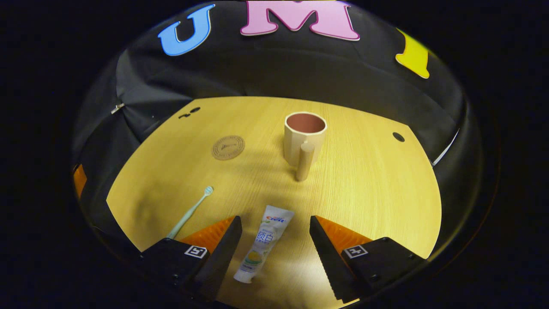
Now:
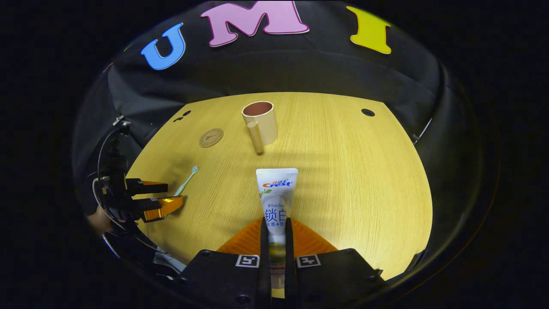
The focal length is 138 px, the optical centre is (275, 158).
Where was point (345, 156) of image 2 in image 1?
[386, 188]
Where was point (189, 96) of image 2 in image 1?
[200, 90]
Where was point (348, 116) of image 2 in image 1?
[382, 140]
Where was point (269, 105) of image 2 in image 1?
[320, 122]
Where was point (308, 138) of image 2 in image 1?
[351, 164]
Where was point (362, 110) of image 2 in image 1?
[393, 133]
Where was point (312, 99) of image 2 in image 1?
[345, 115]
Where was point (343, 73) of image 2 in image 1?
[380, 91]
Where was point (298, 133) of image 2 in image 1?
[340, 156]
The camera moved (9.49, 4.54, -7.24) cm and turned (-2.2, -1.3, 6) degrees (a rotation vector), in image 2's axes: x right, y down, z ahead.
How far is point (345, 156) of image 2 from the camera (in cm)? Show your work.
Match in image 1: (386, 188)
Lens distortion: too large to triangulate
Depth: about 30.2 cm
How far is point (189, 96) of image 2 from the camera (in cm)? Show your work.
Match in image 1: (200, 90)
Lens distortion: too large to triangulate
Depth: about 61.5 cm
